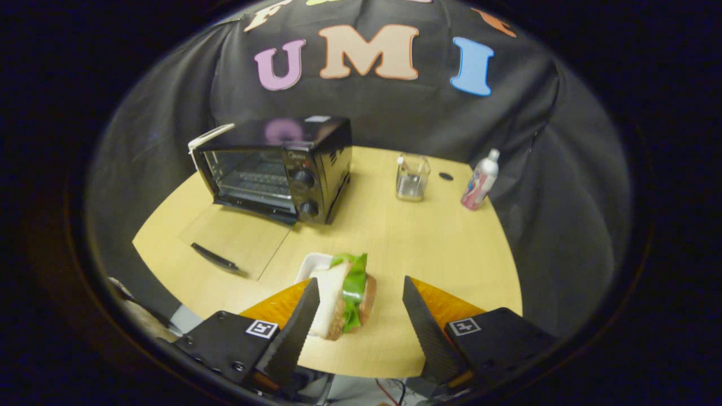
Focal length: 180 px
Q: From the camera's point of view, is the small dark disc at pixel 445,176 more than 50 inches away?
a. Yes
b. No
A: b.
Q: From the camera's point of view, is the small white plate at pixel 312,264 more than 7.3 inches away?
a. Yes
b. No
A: a.
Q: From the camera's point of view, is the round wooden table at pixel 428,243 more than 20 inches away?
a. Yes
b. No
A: b.
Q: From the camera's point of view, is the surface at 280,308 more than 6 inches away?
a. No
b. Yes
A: a.
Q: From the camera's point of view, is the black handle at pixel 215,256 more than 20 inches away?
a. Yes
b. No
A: b.
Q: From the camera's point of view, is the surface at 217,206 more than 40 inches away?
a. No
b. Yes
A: a.
